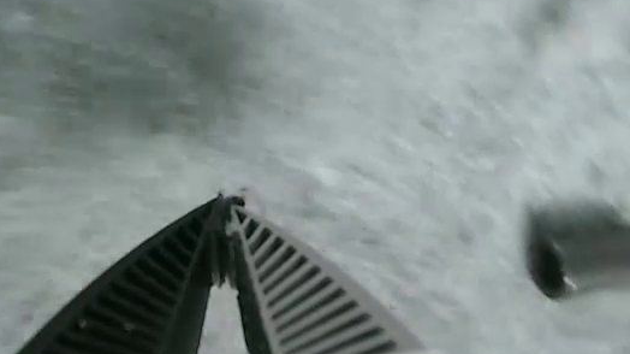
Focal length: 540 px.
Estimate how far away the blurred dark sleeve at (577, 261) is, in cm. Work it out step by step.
Actual span ≈ 2.7 cm
Opposite edges: (577, 202), (577, 294)
Apparent span = 294 - 202 = 92 px
Depth = focal length · actual span / apparent span = 540 · 2.7 / 92 = 15.8 cm
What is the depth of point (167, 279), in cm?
10.3
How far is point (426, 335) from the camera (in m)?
0.157
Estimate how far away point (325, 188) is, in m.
0.155
